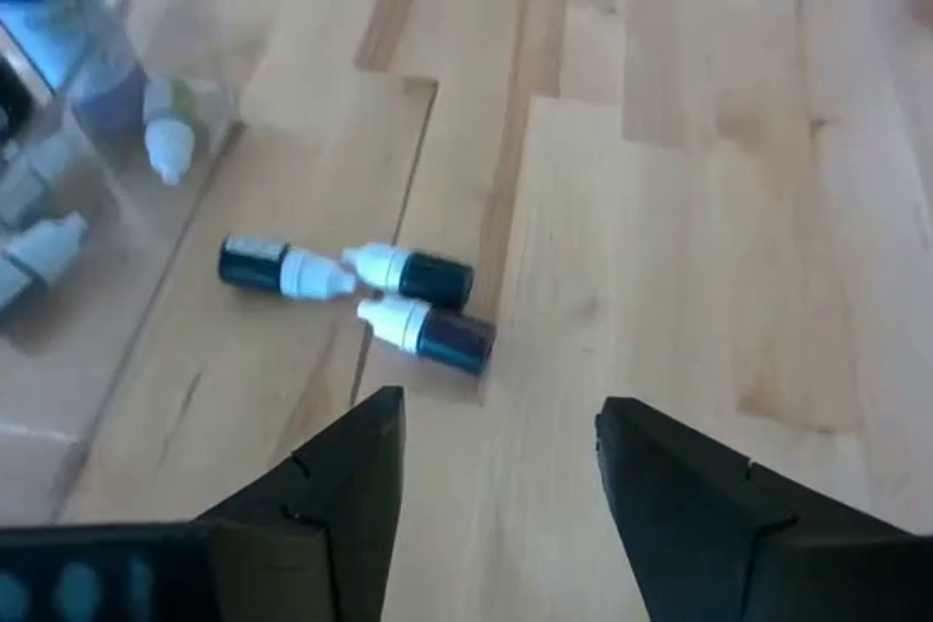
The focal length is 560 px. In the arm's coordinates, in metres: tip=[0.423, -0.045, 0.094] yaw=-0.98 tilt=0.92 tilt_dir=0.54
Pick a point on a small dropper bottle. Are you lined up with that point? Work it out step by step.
Small dropper bottle: at (441, 336)
Going straight down, the gripper lands at: (472, 511)
Offset right in the image ~ -0.011 m
Offset up in the image ~ 0.052 m
Image right, in the arm's axes = (cos(yaw), sin(yaw)) = (cos(-0.98), sin(-0.98)) = (0.557, -0.830)
Image up, in the arm's axes = (-sin(yaw), cos(yaw)) = (0.830, 0.557)
Move = offset right * image right + offset up * image up = -0.011 * (0.557, -0.830) + 0.052 * (0.830, 0.557) = (0.037, 0.038) m
Target = tip + move = (0.423, -0.045) + (0.037, 0.038) = (0.460, -0.007) m
Length of the move = sqrt(0.037**2 + 0.038**2) = 0.053 m
Lined up (within 0.02 m)? 0.053 >= 0.02, so no
